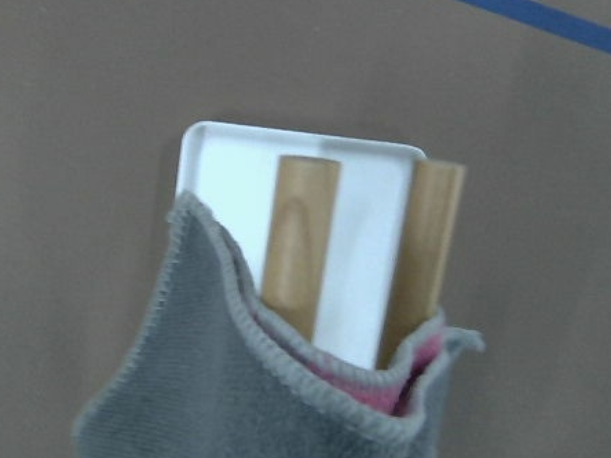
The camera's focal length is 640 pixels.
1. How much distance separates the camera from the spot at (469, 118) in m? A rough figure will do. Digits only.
0.28
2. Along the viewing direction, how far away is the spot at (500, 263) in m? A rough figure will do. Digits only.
0.30
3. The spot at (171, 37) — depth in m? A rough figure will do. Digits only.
0.26
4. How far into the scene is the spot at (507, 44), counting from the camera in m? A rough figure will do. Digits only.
0.28
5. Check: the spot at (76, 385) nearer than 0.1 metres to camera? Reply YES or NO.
NO
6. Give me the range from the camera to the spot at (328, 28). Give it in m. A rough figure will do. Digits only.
0.27
